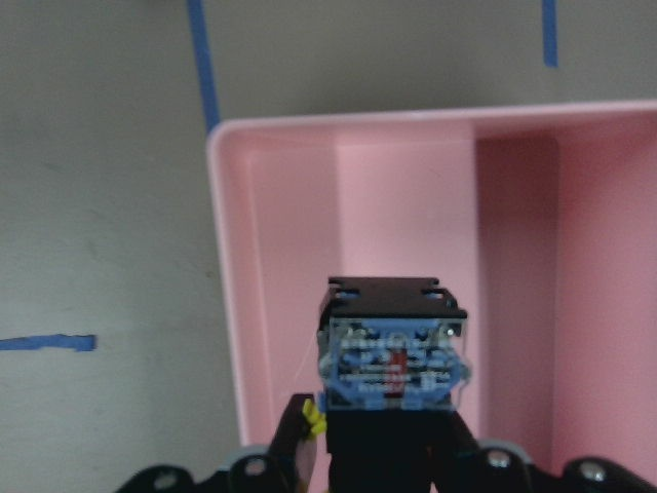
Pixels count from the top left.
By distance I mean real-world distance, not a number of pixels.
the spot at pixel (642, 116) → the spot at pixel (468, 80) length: 4.2 in
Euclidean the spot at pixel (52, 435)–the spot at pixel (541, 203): 15.2 in
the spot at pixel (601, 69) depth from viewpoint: 13.0 in
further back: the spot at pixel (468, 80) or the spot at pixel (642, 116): the spot at pixel (468, 80)
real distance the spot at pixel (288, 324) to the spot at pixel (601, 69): 11.1 in
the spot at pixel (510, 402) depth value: 14.3 in
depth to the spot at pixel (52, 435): 13.4 in
